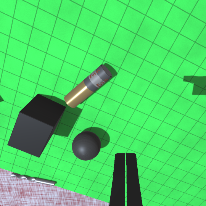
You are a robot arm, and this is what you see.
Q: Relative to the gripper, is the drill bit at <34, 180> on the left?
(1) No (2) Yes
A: (2) Yes
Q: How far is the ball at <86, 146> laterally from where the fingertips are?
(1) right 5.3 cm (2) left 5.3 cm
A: (2) left 5.3 cm
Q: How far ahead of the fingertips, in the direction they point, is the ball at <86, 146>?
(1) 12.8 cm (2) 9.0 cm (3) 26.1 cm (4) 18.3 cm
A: (1) 12.8 cm
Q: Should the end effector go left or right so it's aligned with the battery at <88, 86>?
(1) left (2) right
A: (1) left
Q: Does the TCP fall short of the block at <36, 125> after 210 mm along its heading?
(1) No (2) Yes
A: (1) No
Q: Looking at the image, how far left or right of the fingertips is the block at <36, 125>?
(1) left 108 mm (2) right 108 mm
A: (1) left 108 mm
